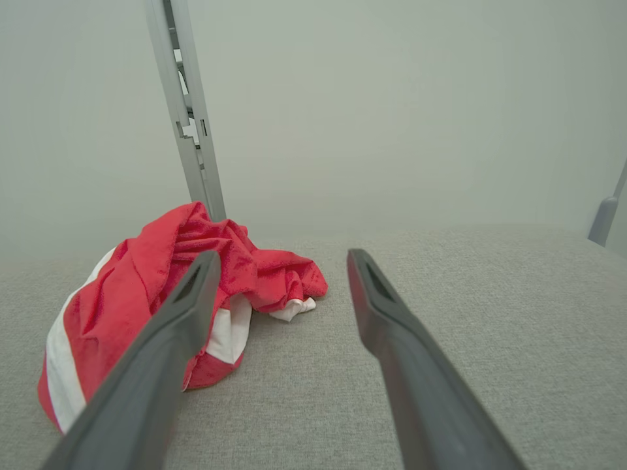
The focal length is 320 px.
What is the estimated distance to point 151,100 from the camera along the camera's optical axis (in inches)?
25.40

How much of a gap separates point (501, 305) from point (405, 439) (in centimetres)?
29.3

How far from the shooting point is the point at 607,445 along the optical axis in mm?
204

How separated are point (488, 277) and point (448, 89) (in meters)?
0.49

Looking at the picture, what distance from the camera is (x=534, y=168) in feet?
2.57

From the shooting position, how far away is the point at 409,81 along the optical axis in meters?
0.68

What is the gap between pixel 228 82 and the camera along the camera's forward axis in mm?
646

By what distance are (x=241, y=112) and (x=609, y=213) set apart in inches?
35.39

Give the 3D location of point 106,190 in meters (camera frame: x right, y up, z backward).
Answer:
(-0.500, 0.107, -0.723)

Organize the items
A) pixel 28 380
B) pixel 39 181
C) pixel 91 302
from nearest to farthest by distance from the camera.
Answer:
pixel 91 302 < pixel 28 380 < pixel 39 181

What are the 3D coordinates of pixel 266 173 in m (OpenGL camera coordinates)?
(-0.108, 0.141, -0.741)

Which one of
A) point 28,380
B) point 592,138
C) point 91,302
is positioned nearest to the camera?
point 91,302

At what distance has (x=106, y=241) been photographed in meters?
0.78

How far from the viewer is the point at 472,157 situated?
762 millimetres

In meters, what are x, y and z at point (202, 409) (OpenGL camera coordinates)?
(-0.078, -0.124, -0.220)

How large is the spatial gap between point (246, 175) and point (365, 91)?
12.24 inches

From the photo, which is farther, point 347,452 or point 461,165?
point 461,165

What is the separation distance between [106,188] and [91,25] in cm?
34.4

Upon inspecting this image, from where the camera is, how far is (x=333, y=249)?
425 millimetres

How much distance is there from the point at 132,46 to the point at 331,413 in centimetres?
72.8

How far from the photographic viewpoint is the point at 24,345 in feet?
0.88

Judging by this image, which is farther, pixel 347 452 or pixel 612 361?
pixel 612 361
